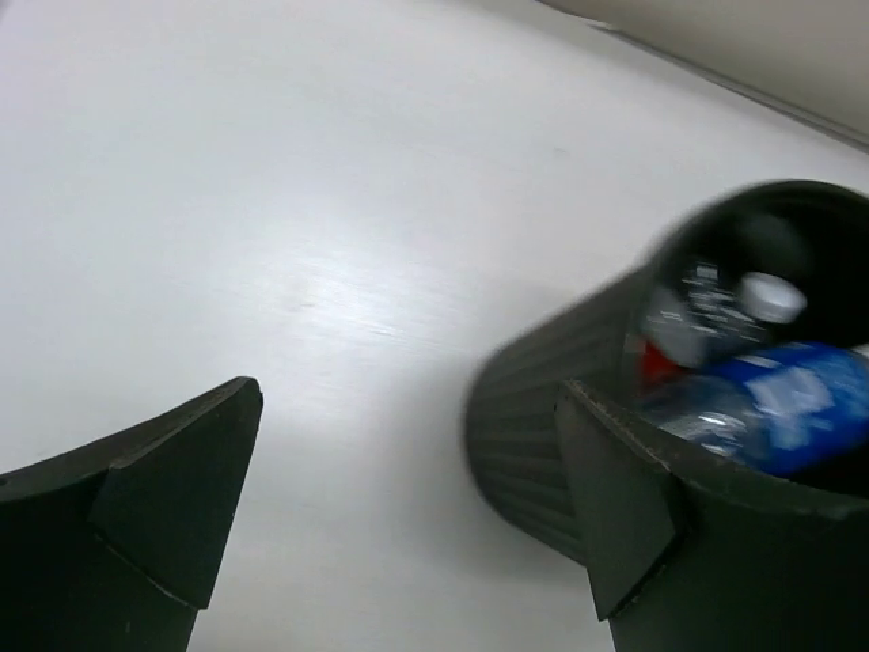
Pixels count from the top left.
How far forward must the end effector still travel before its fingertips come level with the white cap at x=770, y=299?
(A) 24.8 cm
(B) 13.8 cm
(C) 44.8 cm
B

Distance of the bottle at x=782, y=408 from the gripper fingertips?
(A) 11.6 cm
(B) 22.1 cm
B

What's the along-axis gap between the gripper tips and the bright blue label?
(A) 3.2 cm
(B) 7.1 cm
B

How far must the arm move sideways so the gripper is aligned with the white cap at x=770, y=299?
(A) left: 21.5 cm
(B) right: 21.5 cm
B

